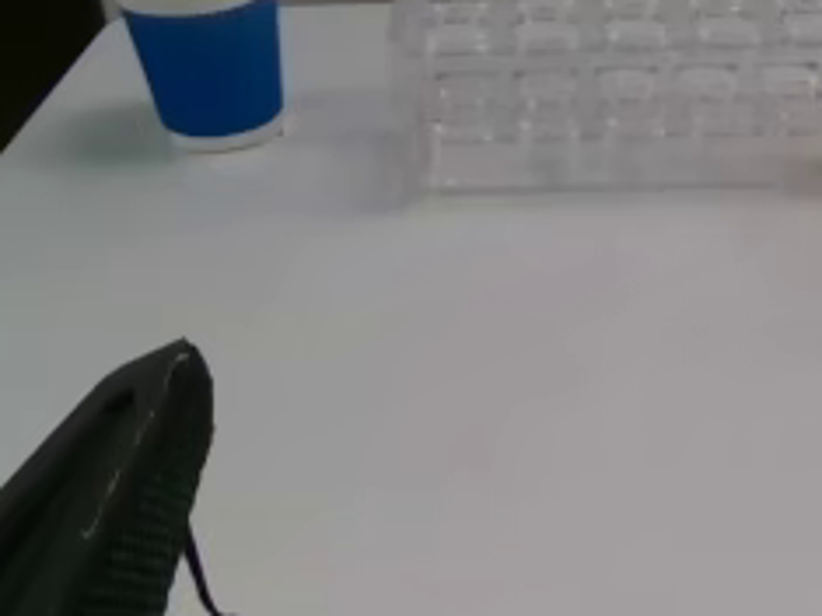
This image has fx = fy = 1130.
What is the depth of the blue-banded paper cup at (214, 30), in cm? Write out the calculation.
True size ≈ 6.4 cm
Edge pixels: (131, 34), (278, 27)
Size in pixels = √((278 − 131)² + (34 − 27)²) = 147 px
Depth = focal length × true size ÷ size in pixels = 1130 × 6.4 ÷ 147 = 49.2 cm
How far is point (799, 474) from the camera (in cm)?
35.8
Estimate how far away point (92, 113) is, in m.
0.573
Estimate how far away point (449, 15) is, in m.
0.482
